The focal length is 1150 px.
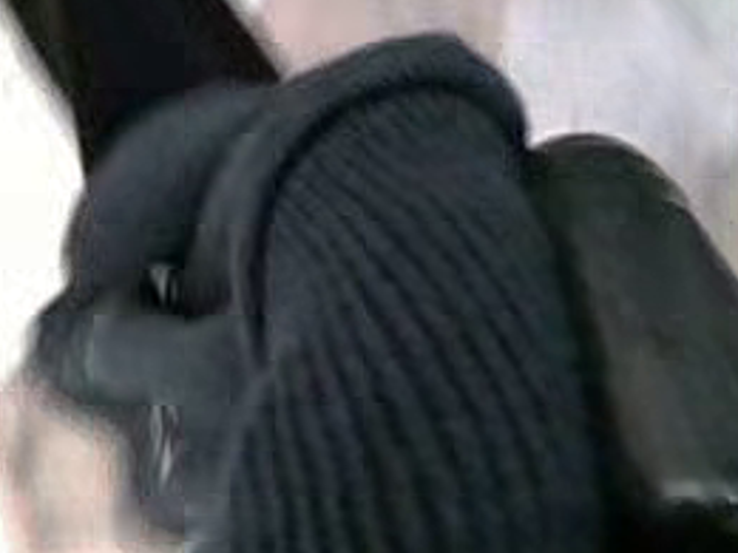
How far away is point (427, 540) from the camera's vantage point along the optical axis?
0.080 metres

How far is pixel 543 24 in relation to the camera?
106.5cm

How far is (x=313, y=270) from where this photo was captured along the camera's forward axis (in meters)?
0.069

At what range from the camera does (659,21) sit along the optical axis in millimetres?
1051

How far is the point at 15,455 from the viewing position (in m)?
0.888

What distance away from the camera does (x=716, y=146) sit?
0.966m
